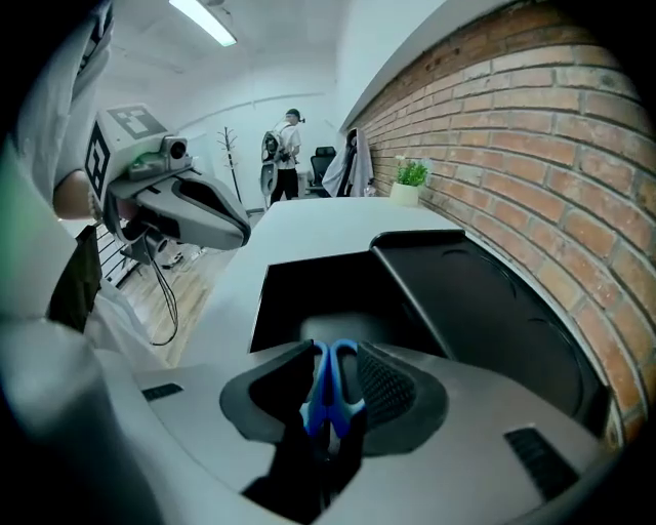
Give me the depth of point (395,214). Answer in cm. I'd estimate 47 cm.
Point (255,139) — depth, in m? The camera is 2.14 m from point (255,139).
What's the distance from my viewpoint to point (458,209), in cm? Somewhere near 43 cm.
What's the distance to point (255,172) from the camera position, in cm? About 240 cm from the camera.
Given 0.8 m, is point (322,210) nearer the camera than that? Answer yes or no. yes
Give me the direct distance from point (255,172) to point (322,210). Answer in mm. My estimate is 2741 mm.
